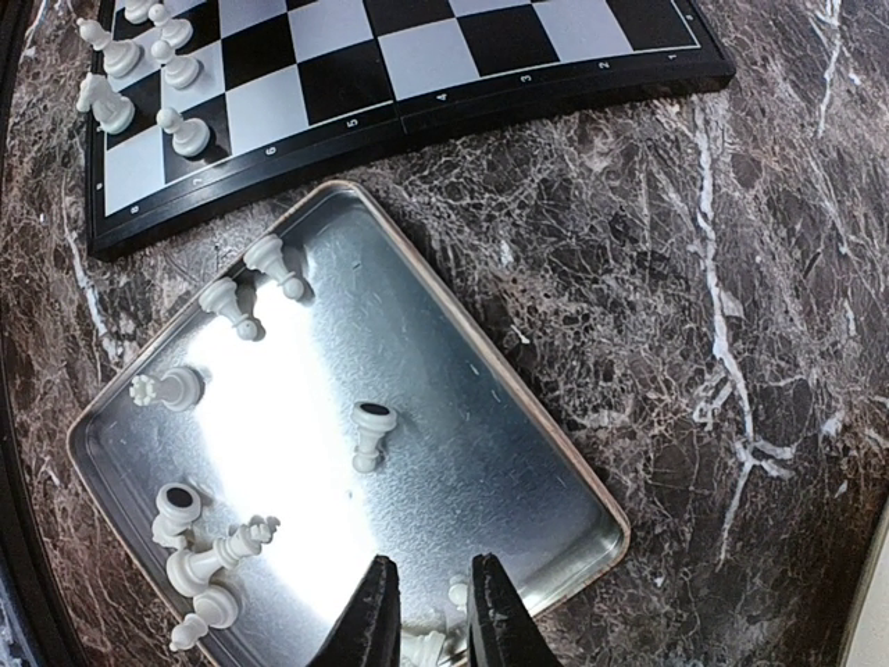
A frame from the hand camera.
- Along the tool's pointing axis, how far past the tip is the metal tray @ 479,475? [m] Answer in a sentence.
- The remaining forward travel before the fingers are even with the metal tray @ 479,475 is 0.061 m.
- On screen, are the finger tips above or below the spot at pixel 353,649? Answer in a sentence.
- In the photo, the finger tips are above the spot at pixel 353,649.
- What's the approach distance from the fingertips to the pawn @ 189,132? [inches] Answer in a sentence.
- For the fingertips to be even with the pawn @ 189,132, the arm must advance 4.3 in.
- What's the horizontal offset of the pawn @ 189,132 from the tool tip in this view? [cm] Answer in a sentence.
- Lining my fingers up with the pawn @ 189,132 takes a sideways move of 9.3 cm to the left.
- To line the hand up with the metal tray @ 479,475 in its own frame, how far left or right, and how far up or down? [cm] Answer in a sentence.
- In the gripper frame, pointing the fingers straight at the metal tray @ 479,475 calls for a shift of 1.6 cm to the right and 2.6 cm down.
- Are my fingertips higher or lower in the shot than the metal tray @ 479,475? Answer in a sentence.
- The fingertips are lower in the shot.
